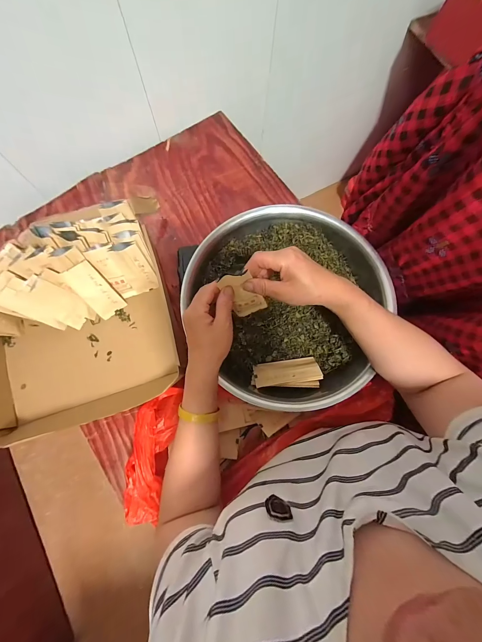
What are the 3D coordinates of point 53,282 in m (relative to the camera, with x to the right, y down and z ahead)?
(-0.312, -0.064, 0.419)

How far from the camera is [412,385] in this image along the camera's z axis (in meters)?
0.337

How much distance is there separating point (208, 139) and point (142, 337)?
0.471 m

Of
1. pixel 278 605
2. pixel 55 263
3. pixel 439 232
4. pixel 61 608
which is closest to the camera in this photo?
pixel 278 605

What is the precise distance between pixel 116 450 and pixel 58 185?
58.3cm

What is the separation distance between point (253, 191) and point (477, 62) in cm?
37.7

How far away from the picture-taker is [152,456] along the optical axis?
1.235ft

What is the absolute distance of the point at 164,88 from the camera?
0.604m

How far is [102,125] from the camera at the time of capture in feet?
1.916

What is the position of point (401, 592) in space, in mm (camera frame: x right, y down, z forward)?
(121, 205, 190)

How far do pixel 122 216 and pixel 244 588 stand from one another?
19.77 inches

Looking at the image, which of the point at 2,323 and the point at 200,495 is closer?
the point at 200,495

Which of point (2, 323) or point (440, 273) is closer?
point (440, 273)

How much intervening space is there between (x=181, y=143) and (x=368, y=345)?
588 mm

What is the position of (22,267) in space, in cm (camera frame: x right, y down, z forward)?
(-35.9, -8.9, 41.4)

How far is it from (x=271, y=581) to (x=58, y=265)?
1.639 feet

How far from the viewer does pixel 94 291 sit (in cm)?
44.7

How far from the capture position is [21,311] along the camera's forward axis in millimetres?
425

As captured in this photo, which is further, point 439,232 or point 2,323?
point 2,323

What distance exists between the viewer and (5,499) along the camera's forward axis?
2.709 ft

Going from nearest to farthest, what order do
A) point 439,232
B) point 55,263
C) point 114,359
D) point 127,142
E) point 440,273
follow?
point 439,232, point 440,273, point 55,263, point 114,359, point 127,142

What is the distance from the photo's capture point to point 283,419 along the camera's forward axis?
42.3cm

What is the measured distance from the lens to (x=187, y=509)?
0.327 m
